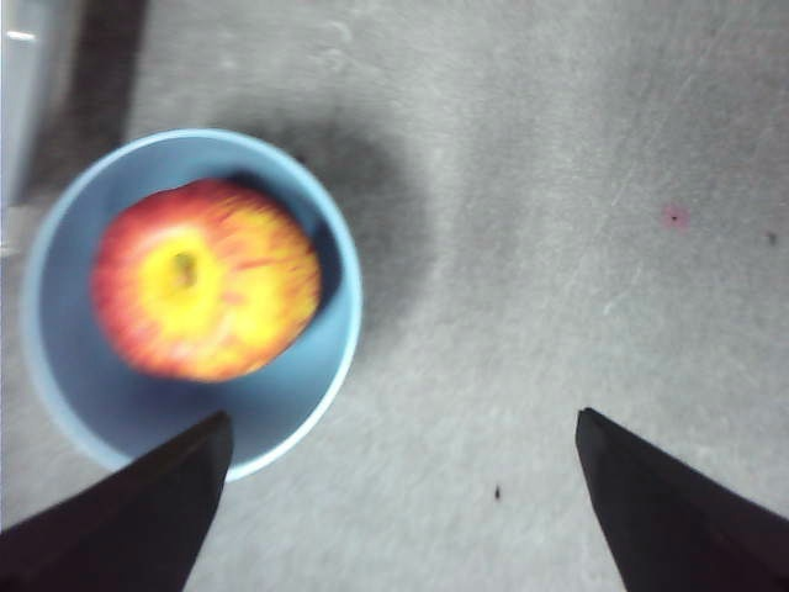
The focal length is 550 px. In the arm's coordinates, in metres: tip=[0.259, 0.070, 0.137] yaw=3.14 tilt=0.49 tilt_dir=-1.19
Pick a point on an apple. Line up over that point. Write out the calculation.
Apple: at (206, 274)
Going straight down, the gripper lands at: (456, 387)
Offset right in the image ≈ -0.076 m
Offset up in the image ≈ 0.040 m
Image right, in the arm's axes = (cos(yaw), sin(yaw)) = (cos(3.14), sin(3.14)) = (-1.000, 0.002)
Image up, in the arm's axes = (-sin(yaw), cos(yaw)) = (-0.002, -1.000)
Move = offset right × image right + offset up × image up = -0.076 × (-1.000, 0.002) + 0.040 × (-0.002, -1.000) = (0.076, -0.040) m
New position = tip + move = (0.259, 0.070) + (0.076, -0.040) = (0.335, 0.030) m
Length of the move = √(0.076² + (-0.040)²) = 0.086 m
Lined up to begin with (within 0.02 m)? 0.086 ≥ 0.02, so no
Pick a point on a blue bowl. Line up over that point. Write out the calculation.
Blue bowl: at (118, 412)
Going straight down, the gripper lands at: (456, 387)
Offset right in the image ≈ -0.119 m
Offset up in the image ≈ -0.009 m
Image right, in the arm's axes = (cos(yaw), sin(yaw)) = (cos(3.14), sin(3.14)) = (-1.000, 0.002)
Image up, in the arm's axes = (-sin(yaw), cos(yaw)) = (-0.002, -1.000)
Move = offset right × image right + offset up × image up = -0.119 × (-1.000, 0.002) + (-0.009) × (-0.002, -1.000) = (0.119, 0.009) m
New position = tip + move = (0.259, 0.070) + (0.119, 0.009) = (0.378, 0.079) m
Length of the move = √(0.119² + 0.009²) = 0.119 m
Lined up to begin with (within 0.02 m)? 0.119 ≥ 0.02, so no
